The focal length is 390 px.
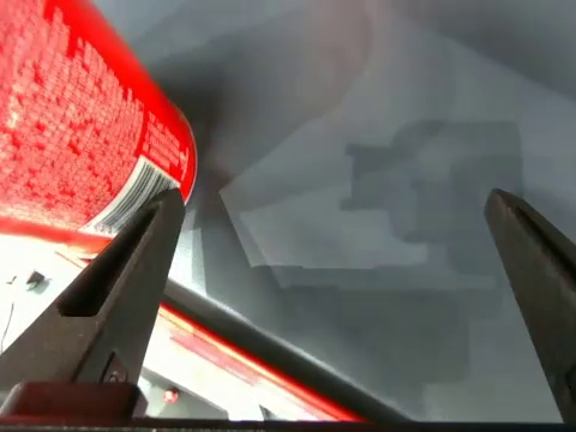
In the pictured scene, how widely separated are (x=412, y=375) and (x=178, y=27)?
0.557 feet

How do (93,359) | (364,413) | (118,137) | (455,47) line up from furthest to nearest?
(455,47) → (364,413) → (118,137) → (93,359)

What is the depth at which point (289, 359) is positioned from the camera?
14.4 cm

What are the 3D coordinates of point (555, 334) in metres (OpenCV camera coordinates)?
(0.062, 0.027, 0.089)

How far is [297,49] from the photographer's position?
169mm

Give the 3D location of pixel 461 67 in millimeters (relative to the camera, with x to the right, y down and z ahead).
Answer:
(74, -63, 166)

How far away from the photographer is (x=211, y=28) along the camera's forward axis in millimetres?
172

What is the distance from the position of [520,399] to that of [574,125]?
0.368 ft

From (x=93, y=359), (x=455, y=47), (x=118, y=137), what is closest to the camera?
(x=93, y=359)

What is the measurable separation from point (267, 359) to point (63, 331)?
3.28 inches

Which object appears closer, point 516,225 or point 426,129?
point 516,225

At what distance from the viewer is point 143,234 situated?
105 millimetres

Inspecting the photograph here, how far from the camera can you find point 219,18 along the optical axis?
17.3 cm

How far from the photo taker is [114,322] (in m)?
0.083

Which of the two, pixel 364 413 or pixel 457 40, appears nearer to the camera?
pixel 364 413

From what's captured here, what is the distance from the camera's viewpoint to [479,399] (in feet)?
0.457

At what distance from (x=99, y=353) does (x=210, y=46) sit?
0.136m

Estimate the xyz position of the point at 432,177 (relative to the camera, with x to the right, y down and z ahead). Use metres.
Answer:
(0.058, -0.016, 0.157)

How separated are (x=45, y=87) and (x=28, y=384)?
0.185 feet

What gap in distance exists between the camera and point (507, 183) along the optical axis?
0.156m

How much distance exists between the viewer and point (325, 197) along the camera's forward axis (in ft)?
0.510

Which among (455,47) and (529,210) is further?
(455,47)

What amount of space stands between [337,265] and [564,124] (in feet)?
0.371
